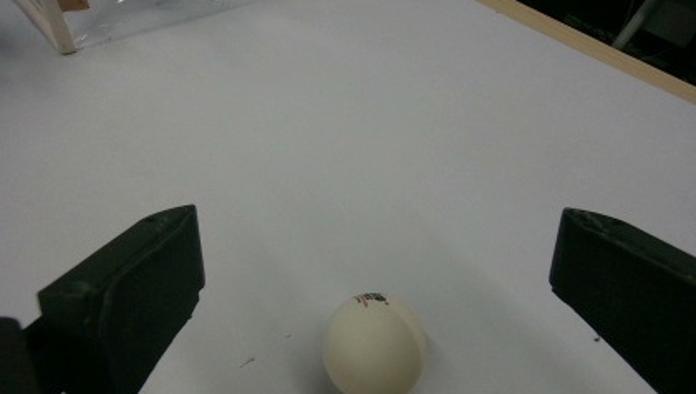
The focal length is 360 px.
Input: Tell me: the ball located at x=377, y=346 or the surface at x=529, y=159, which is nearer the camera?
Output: The ball located at x=377, y=346 is closer.
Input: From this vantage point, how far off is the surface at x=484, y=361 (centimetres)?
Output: The surface at x=484, y=361 sits about 15.7 cm away.
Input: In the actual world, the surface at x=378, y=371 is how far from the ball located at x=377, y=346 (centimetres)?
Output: Close to 0.8 cm.
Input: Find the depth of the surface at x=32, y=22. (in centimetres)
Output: The camera is 27.9 cm from the surface at x=32, y=22.
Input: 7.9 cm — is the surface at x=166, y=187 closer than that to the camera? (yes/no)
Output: No.
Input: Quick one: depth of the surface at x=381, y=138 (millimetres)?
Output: It's about 237 mm away.
